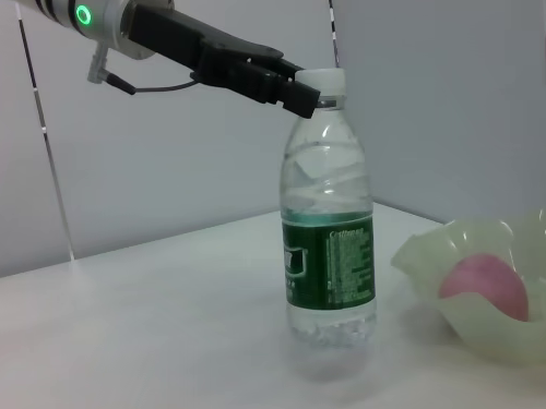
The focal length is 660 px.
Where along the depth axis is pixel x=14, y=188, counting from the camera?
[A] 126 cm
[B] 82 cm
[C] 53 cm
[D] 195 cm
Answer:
B
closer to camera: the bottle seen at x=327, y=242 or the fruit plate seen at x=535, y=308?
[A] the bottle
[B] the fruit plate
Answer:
A
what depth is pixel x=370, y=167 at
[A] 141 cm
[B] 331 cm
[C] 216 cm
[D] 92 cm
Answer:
D
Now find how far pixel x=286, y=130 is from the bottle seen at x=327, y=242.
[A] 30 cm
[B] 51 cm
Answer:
B
